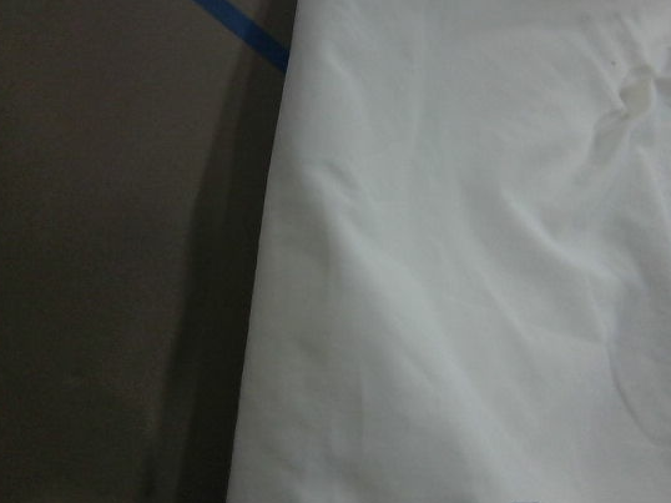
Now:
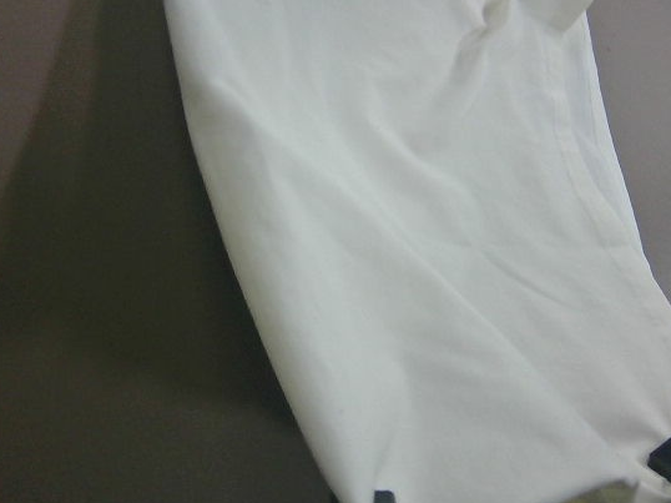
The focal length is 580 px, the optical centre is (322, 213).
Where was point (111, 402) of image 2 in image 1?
out of view
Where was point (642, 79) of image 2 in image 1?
out of view
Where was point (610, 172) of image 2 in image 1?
out of view
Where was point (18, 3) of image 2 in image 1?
[122, 142]
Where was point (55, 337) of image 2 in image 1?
out of view
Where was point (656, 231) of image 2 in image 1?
out of view
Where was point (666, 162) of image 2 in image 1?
out of view
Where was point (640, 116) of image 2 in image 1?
out of view
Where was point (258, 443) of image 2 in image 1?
out of view
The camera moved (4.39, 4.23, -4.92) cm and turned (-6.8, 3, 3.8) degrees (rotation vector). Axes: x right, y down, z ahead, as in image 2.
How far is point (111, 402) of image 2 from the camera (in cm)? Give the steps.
In image 1: out of view, so can't triangulate
Depth by eye ≈ 22.0 cm
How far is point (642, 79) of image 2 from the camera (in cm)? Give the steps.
In image 1: out of view, so can't triangulate
Depth by eye ≈ 51.3 cm
